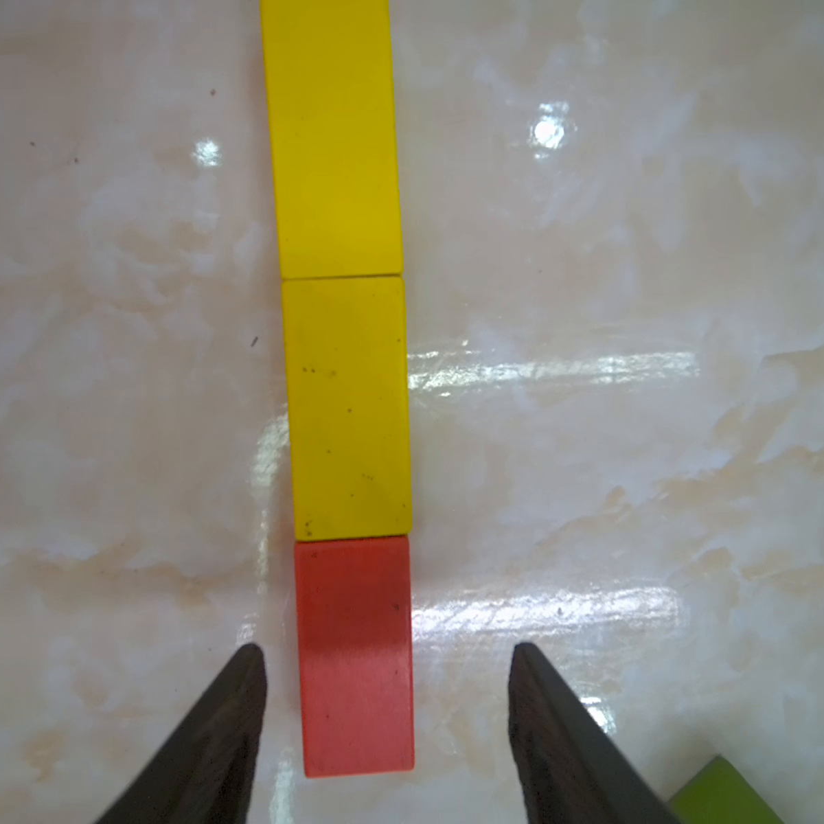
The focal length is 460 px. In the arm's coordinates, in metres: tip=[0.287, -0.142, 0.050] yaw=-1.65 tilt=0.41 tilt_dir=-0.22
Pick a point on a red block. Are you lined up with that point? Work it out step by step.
Red block: pixel (351, 576)
Going straight down, the gripper lands at: (387, 609)
Gap right in the image ≈ -0.009 m
Gap up in the image ≈ 0.008 m
Image right, in the arm's axes = (cos(yaw), sin(yaw)) = (cos(-1.65), sin(-1.65)) = (-0.079, -0.997)
Image up, in the arm's axes = (-sin(yaw), cos(yaw)) = (0.997, -0.079)
Move = gap right · image right + gap up · image up = -0.009 · (-0.079, -0.997) + 0.008 · (0.997, -0.079) = (0.009, 0.008) m
New position = tip + move = (0.287, -0.142) + (0.009, 0.008) = (0.296, -0.134) m
Distance to move = √(0.009² + 0.008²) = 0.012 m
Lined up (within 0.02 m)? 0.012 < 0.02, so yes
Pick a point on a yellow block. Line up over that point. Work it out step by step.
Yellow block: pixel (347, 367)
Going straight down, the gripper lands at: (387, 609)
Gap right in the image ≈ -0.010 m
Gap up in the image ≈ 0.057 m
Image right, in the arm's axes = (cos(yaw), sin(yaw)) = (cos(-1.65), sin(-1.65)) = (-0.079, -0.997)
Image up, in the arm's axes = (-sin(yaw), cos(yaw)) = (0.997, -0.079)
Move = gap right · image right + gap up · image up = -0.010 · (-0.079, -0.997) + 0.057 · (0.997, -0.079) = (0.058, 0.005) m
New position = tip + move = (0.287, -0.142) + (0.058, 0.005) = (0.345, -0.137) m
Distance to move = √(0.058² + 0.005²) = 0.058 m
Lined up to begin with (within 0.02 m)? 0.058 ≥ 0.02, so no
